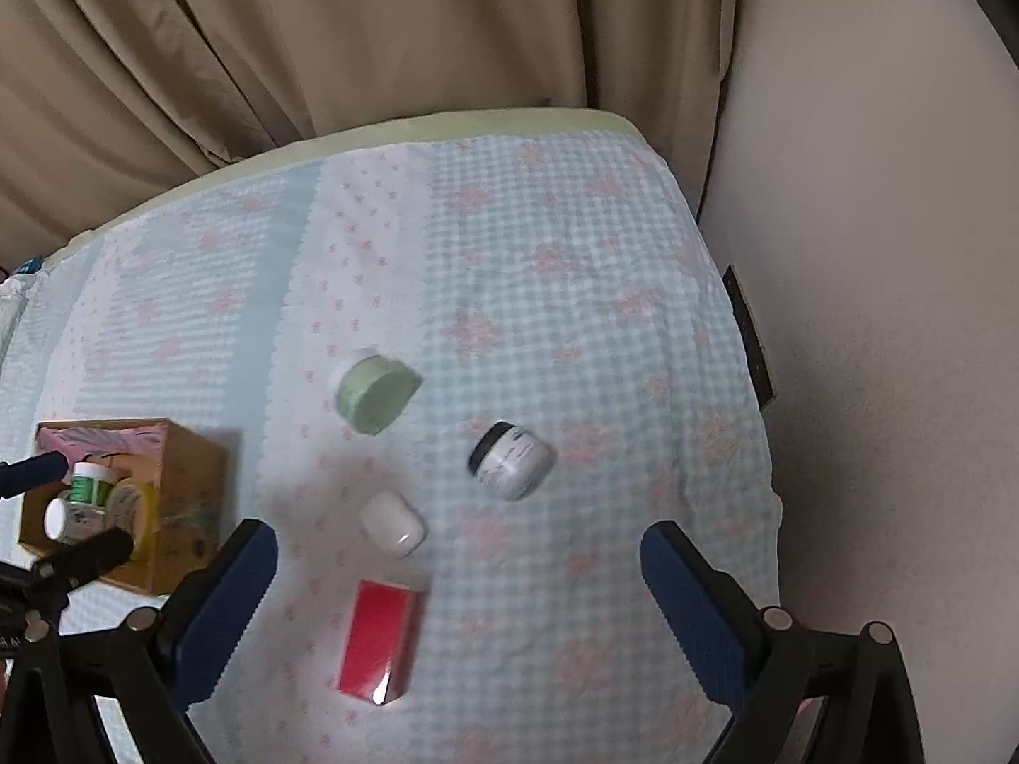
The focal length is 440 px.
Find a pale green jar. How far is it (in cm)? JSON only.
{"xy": [377, 392], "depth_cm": 36.0}
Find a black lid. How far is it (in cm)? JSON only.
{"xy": [490, 441], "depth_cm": 33.2}
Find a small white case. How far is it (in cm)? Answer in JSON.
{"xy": [393, 523], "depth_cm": 35.4}
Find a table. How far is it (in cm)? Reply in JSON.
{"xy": [441, 124], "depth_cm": 56.2}
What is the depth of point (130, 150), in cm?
60.6
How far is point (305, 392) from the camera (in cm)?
42.2
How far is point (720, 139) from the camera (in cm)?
54.3
